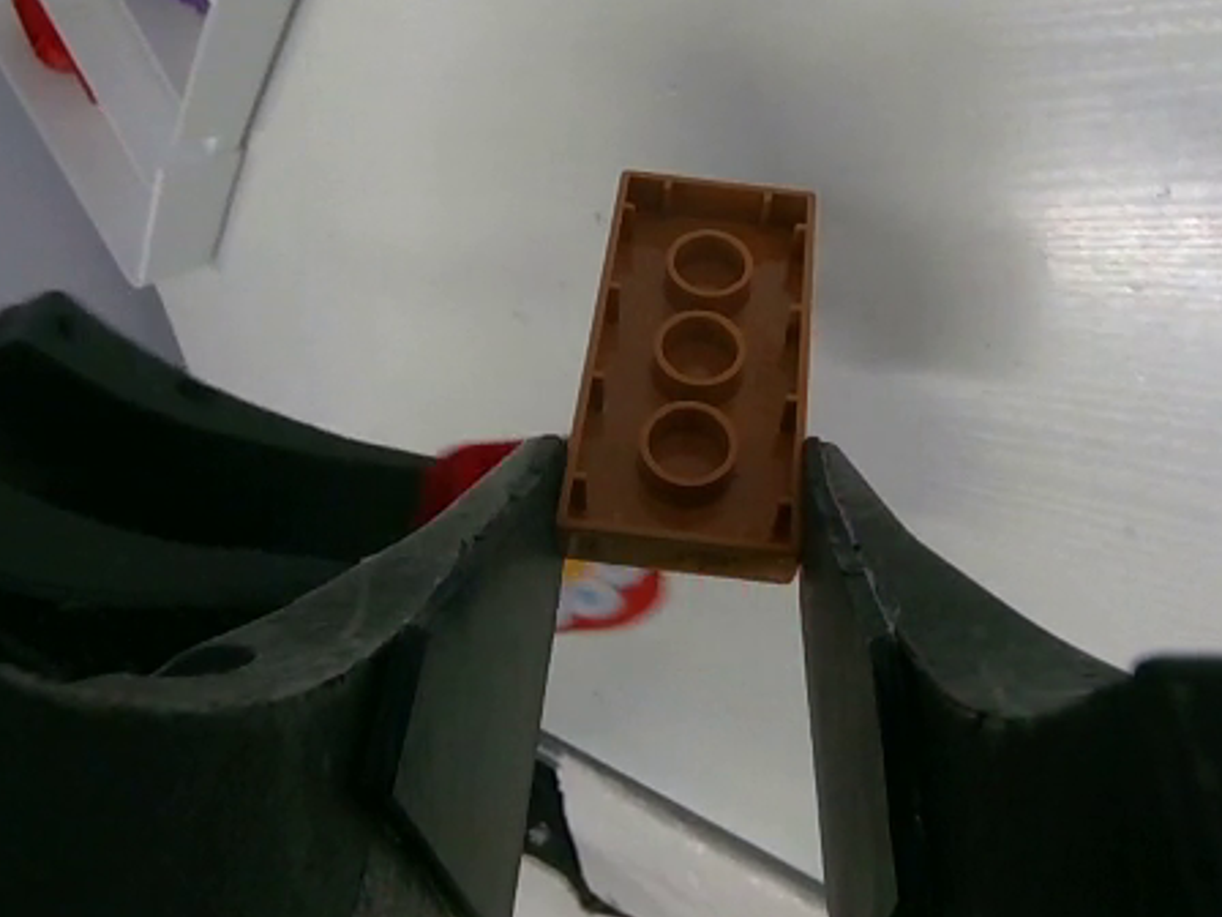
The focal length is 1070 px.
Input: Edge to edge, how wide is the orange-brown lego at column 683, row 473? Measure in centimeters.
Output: I'd put it at 3.2cm.
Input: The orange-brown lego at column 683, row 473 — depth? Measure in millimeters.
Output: 146mm.
